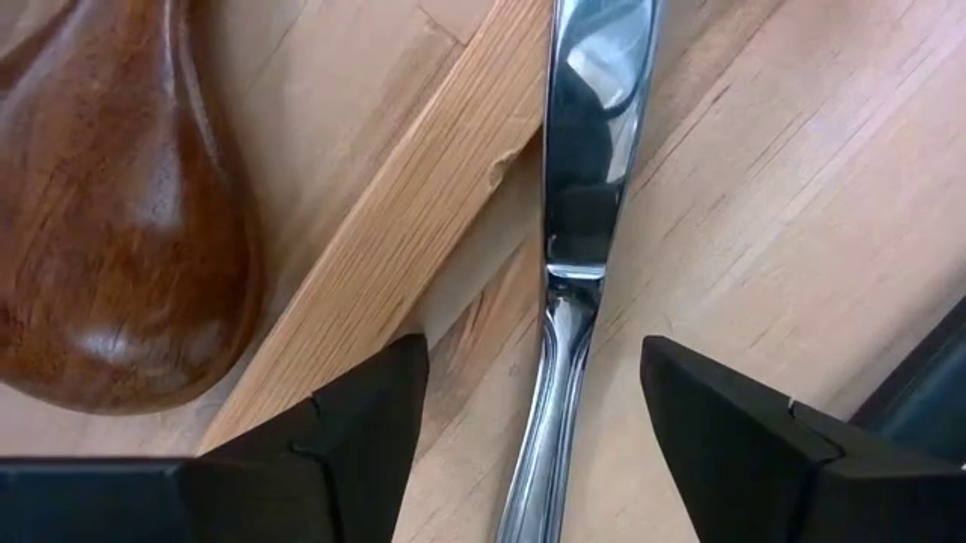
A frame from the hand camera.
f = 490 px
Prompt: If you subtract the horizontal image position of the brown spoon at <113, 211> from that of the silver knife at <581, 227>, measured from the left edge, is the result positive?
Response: yes

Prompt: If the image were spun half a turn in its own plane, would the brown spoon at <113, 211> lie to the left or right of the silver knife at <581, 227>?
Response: right

